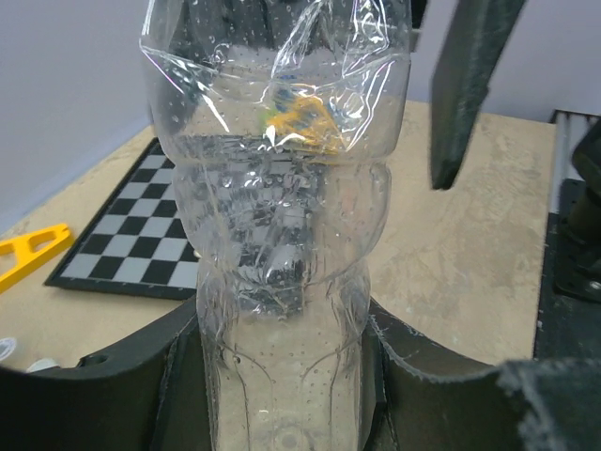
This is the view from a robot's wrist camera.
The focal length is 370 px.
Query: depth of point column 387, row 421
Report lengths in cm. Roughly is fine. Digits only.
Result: 7
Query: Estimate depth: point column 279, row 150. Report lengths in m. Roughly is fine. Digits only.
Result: 0.07
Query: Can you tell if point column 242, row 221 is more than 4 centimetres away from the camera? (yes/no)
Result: yes
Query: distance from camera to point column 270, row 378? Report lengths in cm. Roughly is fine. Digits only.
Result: 8
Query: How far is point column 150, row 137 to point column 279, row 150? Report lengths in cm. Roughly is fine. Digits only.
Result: 70
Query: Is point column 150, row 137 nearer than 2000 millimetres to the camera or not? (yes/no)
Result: yes
